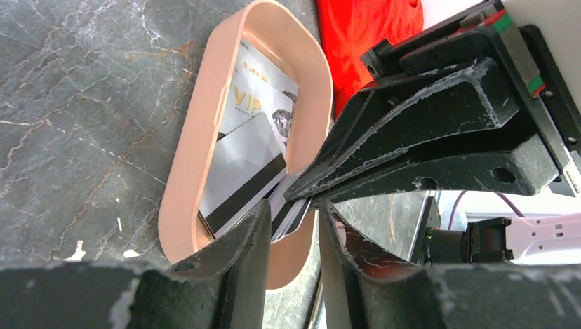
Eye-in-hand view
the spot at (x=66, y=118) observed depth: 0.148m
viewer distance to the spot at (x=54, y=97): 0.145m
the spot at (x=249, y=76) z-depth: 0.227m
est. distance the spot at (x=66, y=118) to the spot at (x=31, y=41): 0.036m
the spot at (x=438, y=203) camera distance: 0.609m
